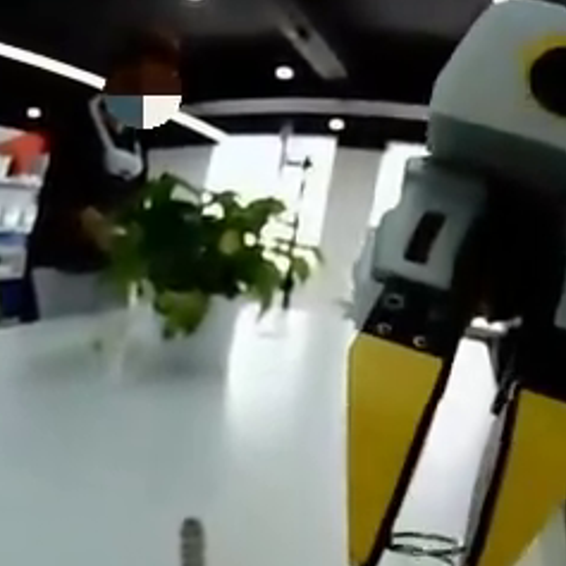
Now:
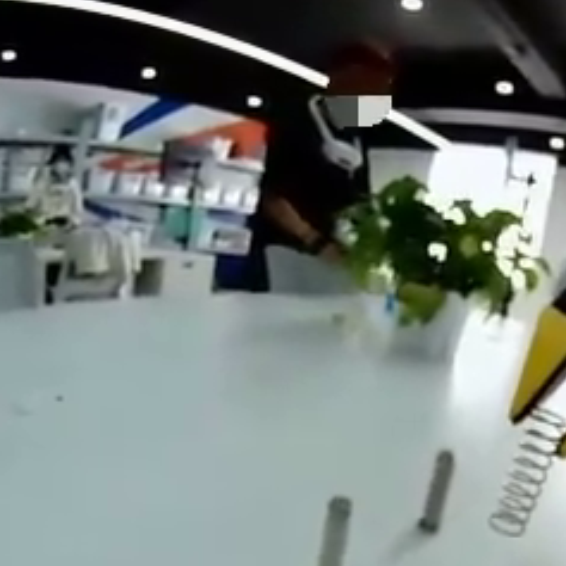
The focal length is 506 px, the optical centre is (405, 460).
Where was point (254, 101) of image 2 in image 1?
[33, 112]
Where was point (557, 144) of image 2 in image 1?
[337, 125]
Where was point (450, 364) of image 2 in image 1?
[224, 373]
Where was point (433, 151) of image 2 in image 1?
[212, 146]
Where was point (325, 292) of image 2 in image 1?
[96, 311]
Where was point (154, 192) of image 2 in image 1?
out of view
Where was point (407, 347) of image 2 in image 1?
[174, 362]
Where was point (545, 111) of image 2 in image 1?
[325, 93]
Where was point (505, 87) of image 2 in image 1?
[285, 72]
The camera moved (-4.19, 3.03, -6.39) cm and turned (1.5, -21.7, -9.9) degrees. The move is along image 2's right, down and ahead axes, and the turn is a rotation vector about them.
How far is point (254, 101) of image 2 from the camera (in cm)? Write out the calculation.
Match in image 1: (33, 112)
Lens distortion: too large to triangulate
Depth by eye ≈ 410.2 cm
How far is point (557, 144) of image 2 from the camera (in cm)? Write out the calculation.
Match in image 1: (337, 125)
Lens distortion: too large to triangulate
Depth by eye ≈ 430.0 cm
